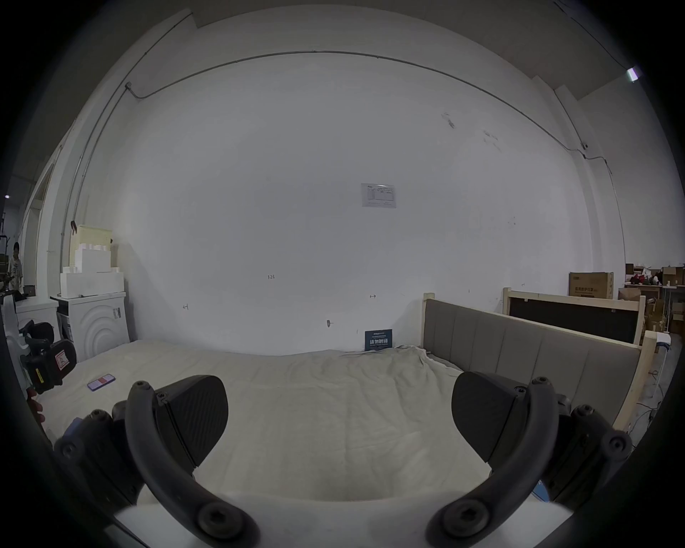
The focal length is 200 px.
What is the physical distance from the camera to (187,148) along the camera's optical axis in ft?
3.500

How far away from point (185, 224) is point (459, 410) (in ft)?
5.190

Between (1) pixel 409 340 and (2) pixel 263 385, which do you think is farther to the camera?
(1) pixel 409 340

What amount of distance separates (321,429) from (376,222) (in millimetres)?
1118

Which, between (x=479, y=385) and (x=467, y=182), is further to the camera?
(x=467, y=182)

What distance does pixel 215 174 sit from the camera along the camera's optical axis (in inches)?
43.69

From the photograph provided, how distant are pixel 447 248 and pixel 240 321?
146.2 cm

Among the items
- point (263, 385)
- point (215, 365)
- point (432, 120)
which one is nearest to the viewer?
point (263, 385)

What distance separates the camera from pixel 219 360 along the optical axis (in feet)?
3.045

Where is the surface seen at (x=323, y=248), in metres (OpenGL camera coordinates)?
(-0.118, 0.158, -1.201)

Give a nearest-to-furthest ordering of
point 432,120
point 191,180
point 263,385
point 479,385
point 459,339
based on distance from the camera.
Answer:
point 479,385 < point 263,385 < point 459,339 < point 191,180 < point 432,120

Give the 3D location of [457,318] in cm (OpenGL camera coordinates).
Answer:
(52.3, -20.2, -81.7)

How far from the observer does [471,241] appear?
1315mm

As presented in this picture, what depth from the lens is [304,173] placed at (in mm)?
1182

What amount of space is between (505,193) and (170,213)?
2756 mm

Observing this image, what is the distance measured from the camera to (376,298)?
1.237 meters

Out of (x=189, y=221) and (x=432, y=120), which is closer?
(x=189, y=221)

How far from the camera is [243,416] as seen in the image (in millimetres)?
514

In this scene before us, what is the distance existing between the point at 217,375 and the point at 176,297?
71.9cm

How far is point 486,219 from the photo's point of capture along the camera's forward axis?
4.380 ft

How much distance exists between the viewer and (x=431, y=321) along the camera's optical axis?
1067mm

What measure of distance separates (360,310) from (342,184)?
805mm

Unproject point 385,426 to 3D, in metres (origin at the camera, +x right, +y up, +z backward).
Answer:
(0.128, -0.461, -0.494)
